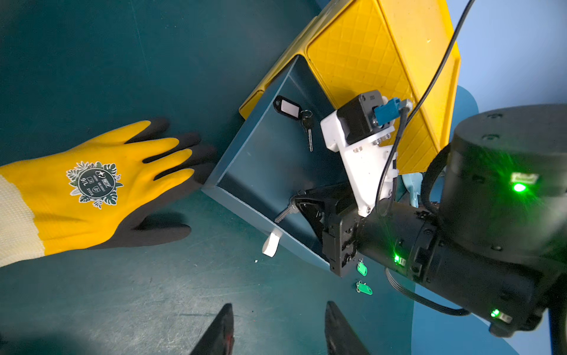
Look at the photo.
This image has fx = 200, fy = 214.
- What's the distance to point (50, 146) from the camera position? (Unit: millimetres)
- 192 millimetres.
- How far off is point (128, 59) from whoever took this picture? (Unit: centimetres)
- 23.3 centimetres.
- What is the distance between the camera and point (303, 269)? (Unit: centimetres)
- 37.6 centimetres.
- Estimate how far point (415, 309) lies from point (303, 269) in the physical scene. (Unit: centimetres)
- 54.8 centimetres.
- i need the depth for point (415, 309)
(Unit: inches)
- 25.9 inches.
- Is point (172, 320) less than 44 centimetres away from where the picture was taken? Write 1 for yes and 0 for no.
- 1
